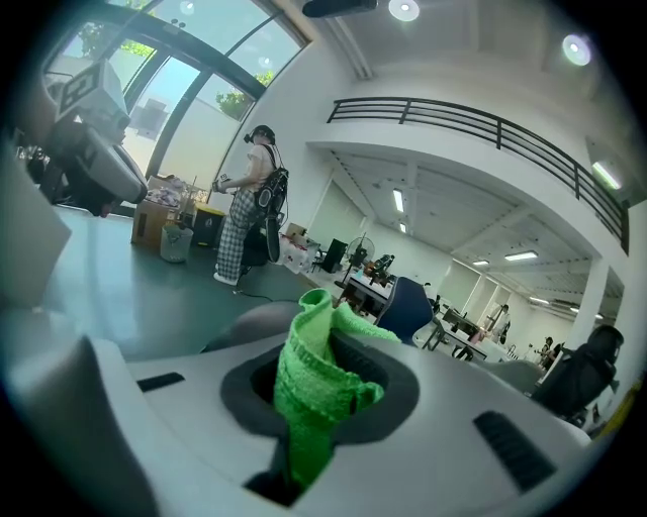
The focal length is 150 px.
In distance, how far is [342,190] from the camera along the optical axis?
432.1 centimetres

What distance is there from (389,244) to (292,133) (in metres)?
4.88

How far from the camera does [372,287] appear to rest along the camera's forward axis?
1.80 m

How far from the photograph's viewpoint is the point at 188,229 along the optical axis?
132.5 cm

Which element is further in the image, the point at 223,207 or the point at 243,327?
the point at 223,207

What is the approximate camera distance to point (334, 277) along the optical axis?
4.43m

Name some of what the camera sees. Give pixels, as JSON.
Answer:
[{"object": "green cloth", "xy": [310, 394]}]

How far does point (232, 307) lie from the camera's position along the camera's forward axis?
3.758 ft

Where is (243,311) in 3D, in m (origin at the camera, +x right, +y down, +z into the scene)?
(-0.673, 0.468, 1.168)

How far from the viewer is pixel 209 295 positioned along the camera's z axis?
1.12m

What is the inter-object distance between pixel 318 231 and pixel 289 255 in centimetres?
192.8

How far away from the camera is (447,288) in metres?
4.45

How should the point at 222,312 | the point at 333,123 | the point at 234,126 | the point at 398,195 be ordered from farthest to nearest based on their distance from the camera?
the point at 398,195, the point at 333,123, the point at 234,126, the point at 222,312

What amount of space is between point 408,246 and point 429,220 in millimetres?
1465

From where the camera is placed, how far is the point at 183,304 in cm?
86.9

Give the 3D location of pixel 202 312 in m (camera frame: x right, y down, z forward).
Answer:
(-0.883, 0.415, 0.919)

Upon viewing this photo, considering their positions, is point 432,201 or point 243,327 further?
point 432,201

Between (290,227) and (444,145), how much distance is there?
3.12 meters
